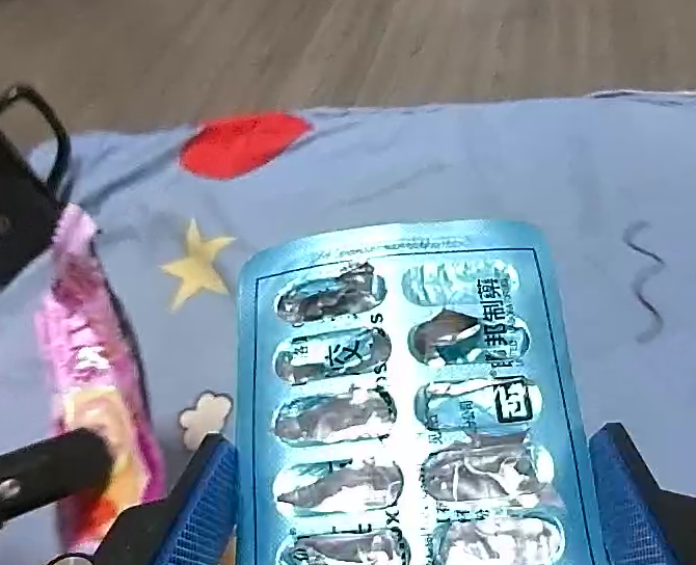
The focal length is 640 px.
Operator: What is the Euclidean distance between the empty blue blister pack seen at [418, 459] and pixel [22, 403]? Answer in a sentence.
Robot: distance from the empty blue blister pack seen at [418, 459] to pixel [22, 403] is roughly 11.8 inches
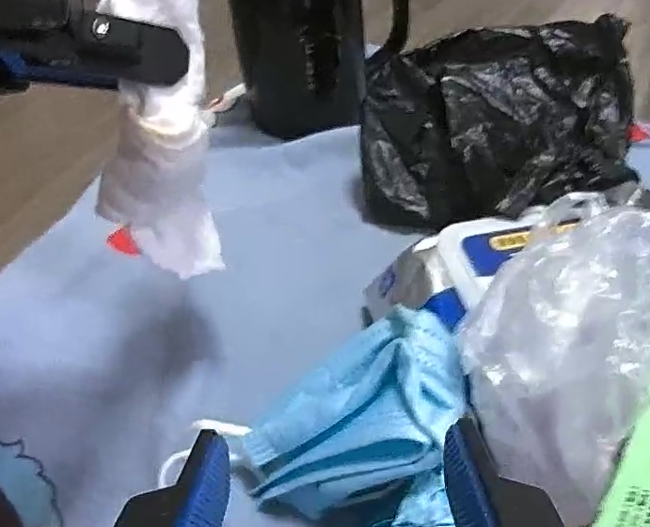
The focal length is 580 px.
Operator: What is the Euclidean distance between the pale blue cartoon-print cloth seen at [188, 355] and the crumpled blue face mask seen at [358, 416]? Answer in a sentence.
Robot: distance from the pale blue cartoon-print cloth seen at [188, 355] to the crumpled blue face mask seen at [358, 416] is roughly 4.3 inches
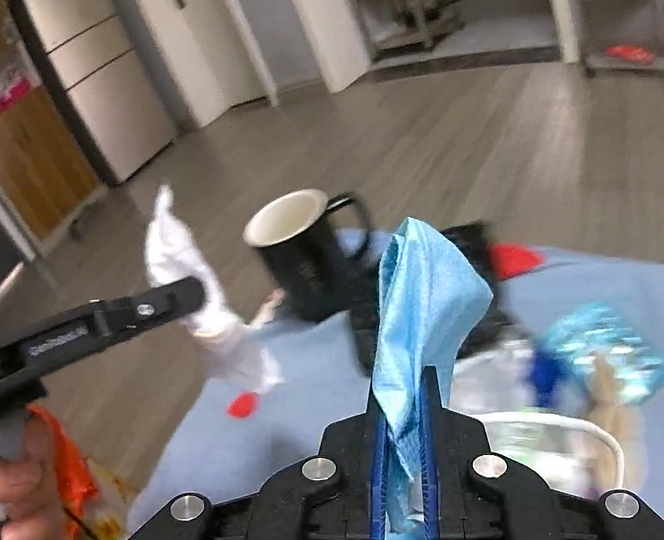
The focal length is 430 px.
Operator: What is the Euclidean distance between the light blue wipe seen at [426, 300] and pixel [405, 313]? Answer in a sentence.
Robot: distance from the light blue wipe seen at [426, 300] to pixel [405, 313] is roughly 0.3 inches
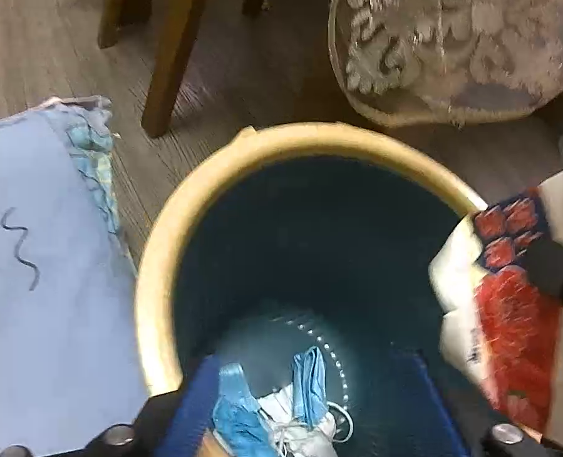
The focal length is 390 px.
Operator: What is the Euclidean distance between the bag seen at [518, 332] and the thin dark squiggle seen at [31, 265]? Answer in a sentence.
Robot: distance from the bag seen at [518, 332] to the thin dark squiggle seen at [31, 265] is roughly 9.1 inches
